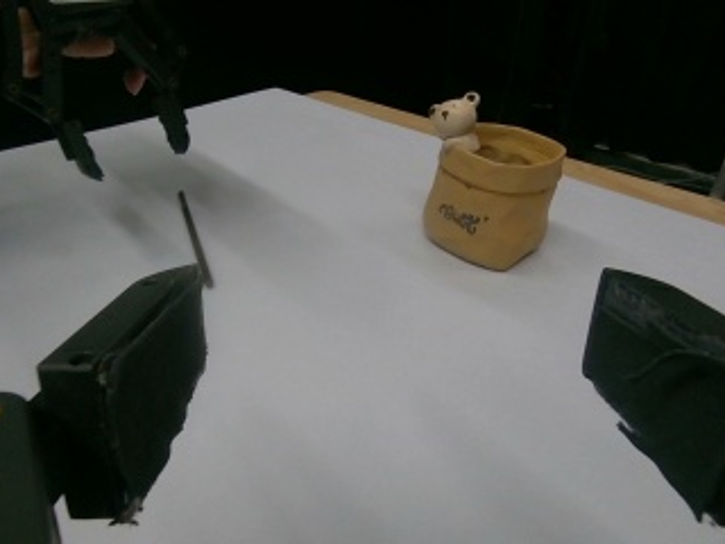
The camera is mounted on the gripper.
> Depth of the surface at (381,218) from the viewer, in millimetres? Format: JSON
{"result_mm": 396}
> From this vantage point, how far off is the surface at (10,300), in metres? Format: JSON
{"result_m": 0.307}
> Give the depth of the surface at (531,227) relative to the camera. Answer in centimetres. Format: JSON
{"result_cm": 32.3}
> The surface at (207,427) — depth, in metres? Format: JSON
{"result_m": 0.230}
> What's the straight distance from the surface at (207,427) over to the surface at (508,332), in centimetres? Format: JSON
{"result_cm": 17.1}
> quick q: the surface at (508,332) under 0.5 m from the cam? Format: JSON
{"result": true}
